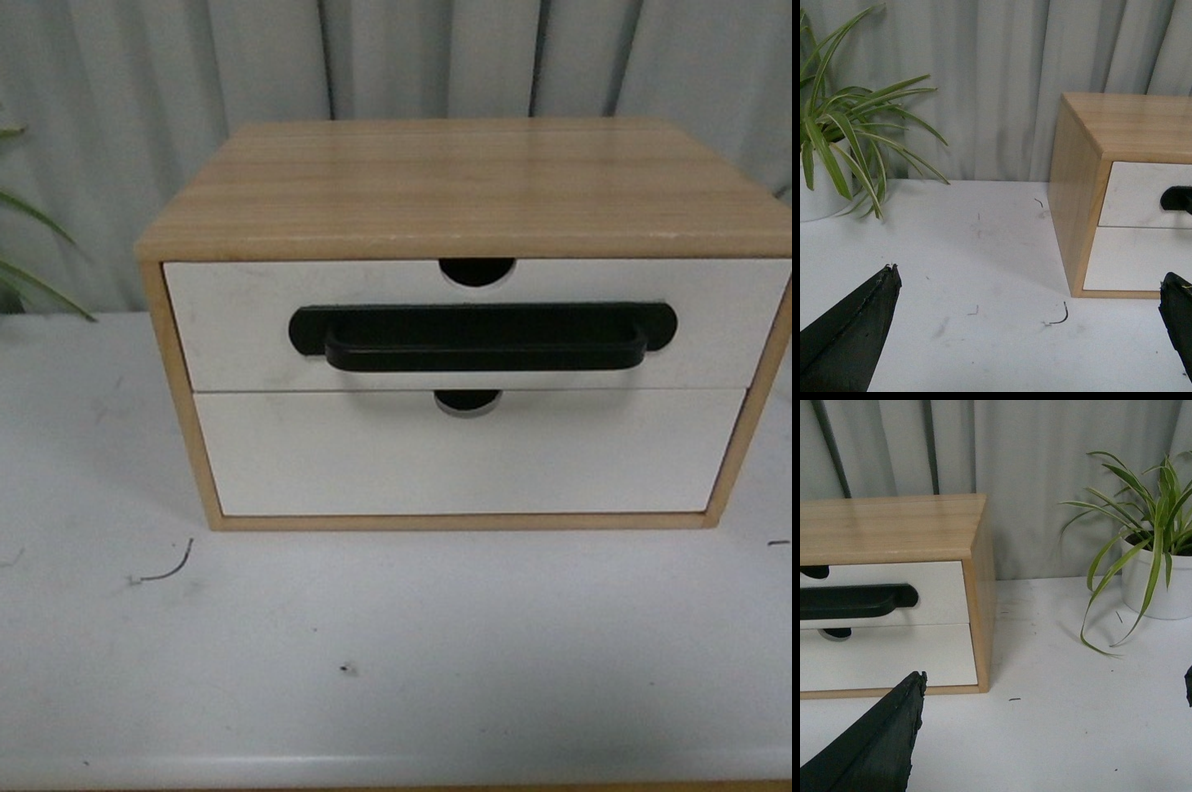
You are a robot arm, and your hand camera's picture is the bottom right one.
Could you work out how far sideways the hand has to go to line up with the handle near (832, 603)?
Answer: 0.205 m to the left, more or less.
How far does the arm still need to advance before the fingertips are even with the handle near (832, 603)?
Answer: That'd be 0.220 m.
